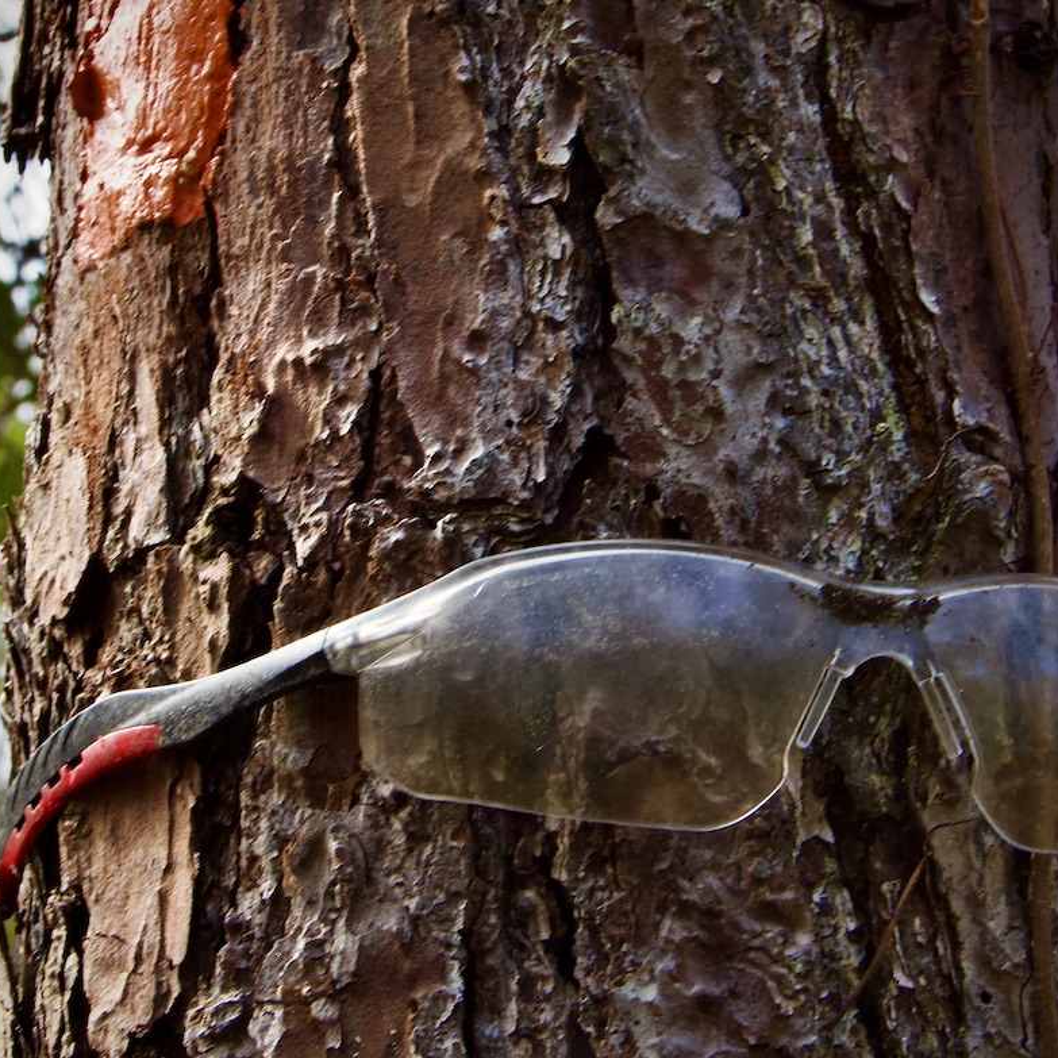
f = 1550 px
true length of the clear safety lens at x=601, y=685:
7 cm
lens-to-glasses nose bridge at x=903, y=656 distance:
25 cm
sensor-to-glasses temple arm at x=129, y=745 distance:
25 cm
